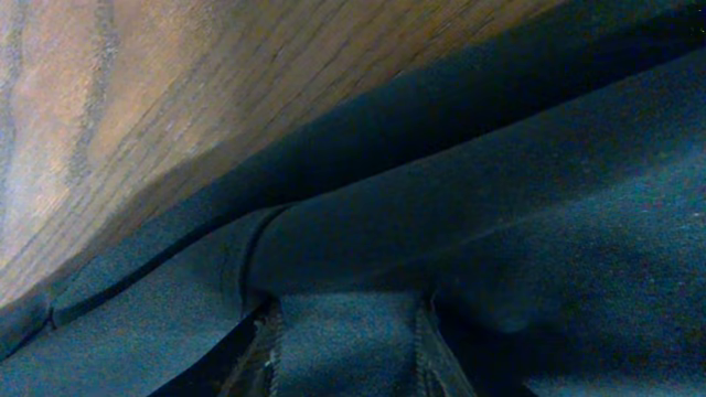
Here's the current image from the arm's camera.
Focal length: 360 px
Give me the depth of the spot at pixel (602, 255). 7.7 centimetres.
How far does the spot at pixel (439, 322) lie from the point of view of this shot? Looks like 7.9 centimetres.
Depth reading at the spot at pixel (414, 207)? Roughly 8.1 centimetres from the viewpoint.
So how far away from us is the spot at pixel (459, 192) in this picture? 7.8 centimetres, roughly.
please estimate depth for the spot at pixel (463, 179) Close to 7.7 centimetres.
Looking at this photo, what's the depth of the spot at pixel (412, 217)? I'd estimate 8.1 centimetres.
Determine whether the spot at pixel (690, 223) is located at a distance greater than 17 centimetres from the camera. (Y/N) N
